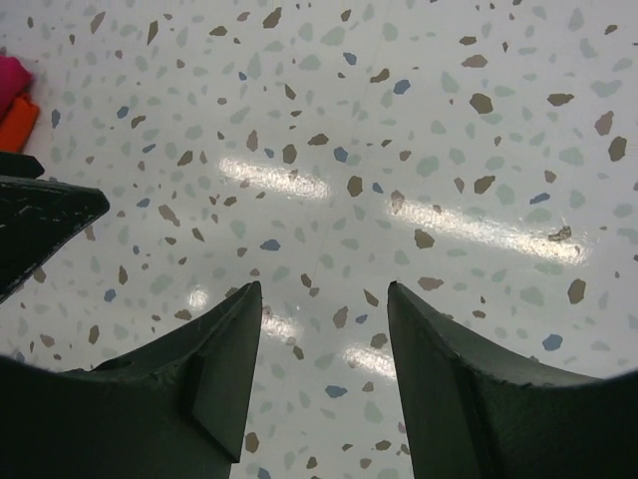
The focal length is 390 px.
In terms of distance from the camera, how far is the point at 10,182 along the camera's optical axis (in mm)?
168

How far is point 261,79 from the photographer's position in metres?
0.384

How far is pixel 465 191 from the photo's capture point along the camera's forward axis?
1.107 feet

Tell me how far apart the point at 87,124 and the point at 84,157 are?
0.037 metres

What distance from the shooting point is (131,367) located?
7.0 centimetres

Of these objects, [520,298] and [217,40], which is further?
[217,40]

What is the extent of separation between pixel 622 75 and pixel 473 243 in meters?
0.180

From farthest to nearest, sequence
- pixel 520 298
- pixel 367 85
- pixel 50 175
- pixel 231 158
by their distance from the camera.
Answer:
1. pixel 50 175
2. pixel 231 158
3. pixel 367 85
4. pixel 520 298

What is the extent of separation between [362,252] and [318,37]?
0.691 feet

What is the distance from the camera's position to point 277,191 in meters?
0.375

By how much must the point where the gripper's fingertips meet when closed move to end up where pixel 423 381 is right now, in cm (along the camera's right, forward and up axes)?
(2.5, -5.2, -1.6)

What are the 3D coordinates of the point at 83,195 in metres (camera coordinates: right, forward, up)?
(-0.122, 0.195, 0.025)

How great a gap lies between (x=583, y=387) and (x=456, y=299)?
0.307 meters

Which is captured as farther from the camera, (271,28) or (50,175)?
(50,175)

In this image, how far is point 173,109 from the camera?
0.404 metres

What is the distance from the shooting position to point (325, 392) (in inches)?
13.98

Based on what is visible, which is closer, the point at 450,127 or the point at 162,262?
the point at 450,127

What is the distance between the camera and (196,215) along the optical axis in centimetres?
39.3

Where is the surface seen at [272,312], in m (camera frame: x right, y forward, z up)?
(-0.051, 0.370, -0.063)

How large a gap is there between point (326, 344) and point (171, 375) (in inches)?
11.77

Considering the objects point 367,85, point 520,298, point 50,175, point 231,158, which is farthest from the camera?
point 50,175

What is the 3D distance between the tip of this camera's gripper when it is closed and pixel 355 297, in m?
0.208

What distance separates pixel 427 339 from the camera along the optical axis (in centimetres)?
9.4

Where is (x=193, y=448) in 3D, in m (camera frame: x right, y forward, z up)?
(-0.026, 0.076, -0.040)

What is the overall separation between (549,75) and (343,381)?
318 millimetres

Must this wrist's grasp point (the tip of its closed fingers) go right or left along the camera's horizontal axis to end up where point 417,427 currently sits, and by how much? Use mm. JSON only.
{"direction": "right", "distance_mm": 25}

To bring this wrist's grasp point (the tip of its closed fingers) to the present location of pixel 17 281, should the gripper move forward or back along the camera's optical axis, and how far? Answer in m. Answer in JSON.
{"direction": "forward", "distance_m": 0.024}
